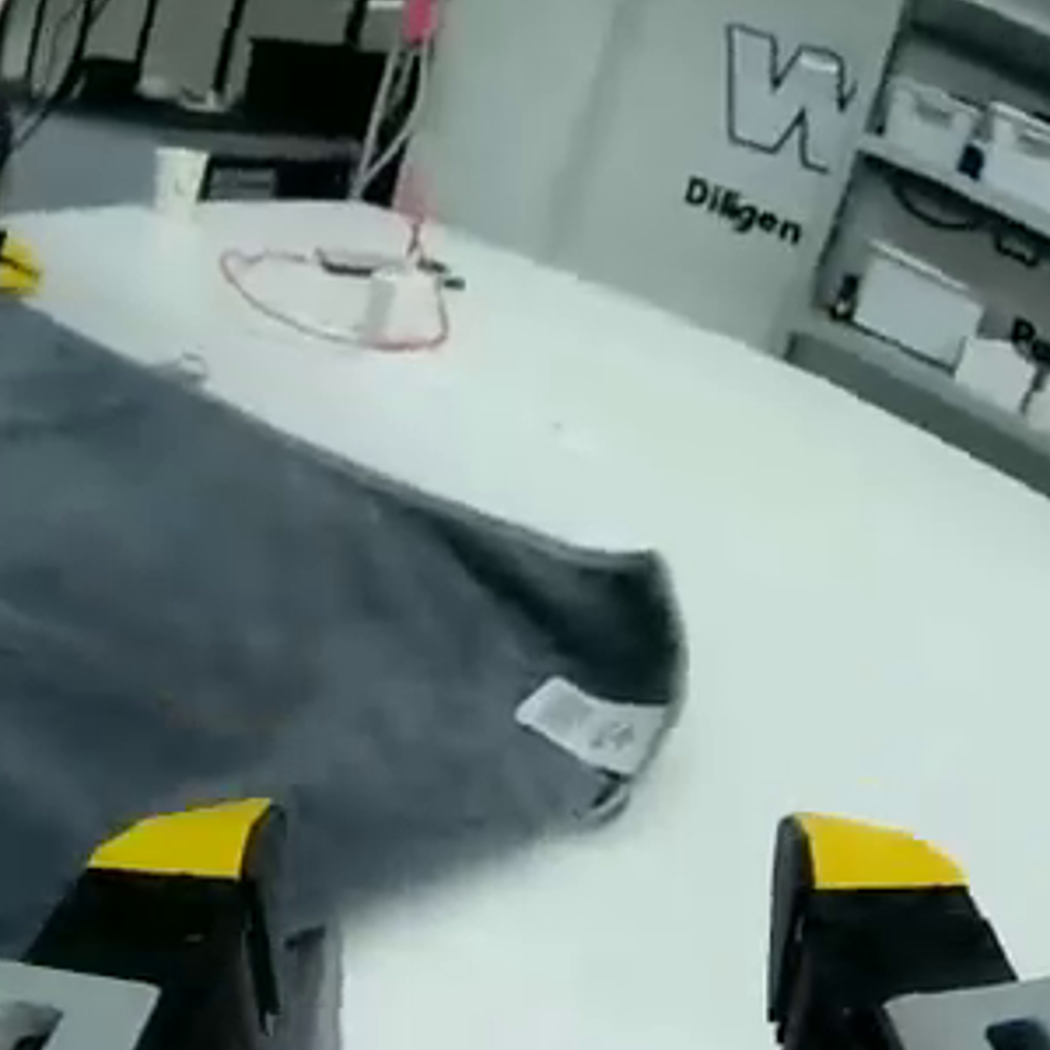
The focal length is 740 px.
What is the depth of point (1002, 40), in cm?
154.3
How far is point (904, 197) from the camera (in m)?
2.15
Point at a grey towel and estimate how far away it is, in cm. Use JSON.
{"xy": [117, 589], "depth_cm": 25.2}
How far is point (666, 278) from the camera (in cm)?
266.8
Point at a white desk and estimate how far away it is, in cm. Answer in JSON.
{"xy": [992, 659], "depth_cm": 40.1}
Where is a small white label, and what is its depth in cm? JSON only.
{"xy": [589, 726], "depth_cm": 26.1}
